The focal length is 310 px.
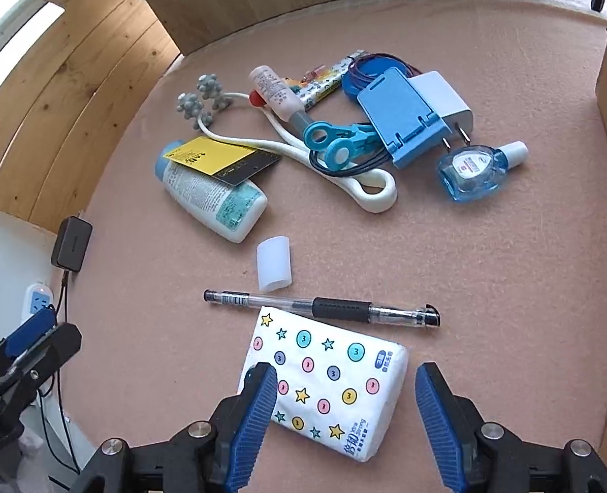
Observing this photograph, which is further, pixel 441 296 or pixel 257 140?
pixel 257 140

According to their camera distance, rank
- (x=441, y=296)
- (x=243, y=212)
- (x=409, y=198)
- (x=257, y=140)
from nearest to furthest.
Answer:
(x=441, y=296) → (x=409, y=198) → (x=243, y=212) → (x=257, y=140)

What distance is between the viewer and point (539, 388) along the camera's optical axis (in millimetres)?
102

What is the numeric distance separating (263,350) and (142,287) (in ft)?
0.545

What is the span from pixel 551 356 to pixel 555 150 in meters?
0.121

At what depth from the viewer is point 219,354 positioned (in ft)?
0.615

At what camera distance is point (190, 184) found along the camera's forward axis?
0.224 m

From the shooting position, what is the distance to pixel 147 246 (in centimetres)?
26.9

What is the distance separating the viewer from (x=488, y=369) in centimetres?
11.7

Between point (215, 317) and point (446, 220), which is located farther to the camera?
point (215, 317)

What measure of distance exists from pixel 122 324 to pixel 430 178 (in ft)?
0.912

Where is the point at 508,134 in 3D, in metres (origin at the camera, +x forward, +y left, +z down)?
(0.154, -0.122, -0.074)

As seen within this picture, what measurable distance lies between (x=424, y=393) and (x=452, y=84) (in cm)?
20.5

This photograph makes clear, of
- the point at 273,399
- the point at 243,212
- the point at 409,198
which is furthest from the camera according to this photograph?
the point at 243,212

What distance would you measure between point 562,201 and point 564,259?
0.113ft

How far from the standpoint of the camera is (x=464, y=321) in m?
0.131

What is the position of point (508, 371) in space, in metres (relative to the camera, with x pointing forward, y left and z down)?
(0.112, -0.093, 0.055)

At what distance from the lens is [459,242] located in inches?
5.74

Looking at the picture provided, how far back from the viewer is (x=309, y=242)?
187mm

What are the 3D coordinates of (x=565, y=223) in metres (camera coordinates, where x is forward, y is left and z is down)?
(0.122, -0.135, -0.018)

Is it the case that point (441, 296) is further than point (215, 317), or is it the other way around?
point (215, 317)

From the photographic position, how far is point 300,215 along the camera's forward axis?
0.647ft

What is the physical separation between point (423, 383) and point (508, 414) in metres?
0.056
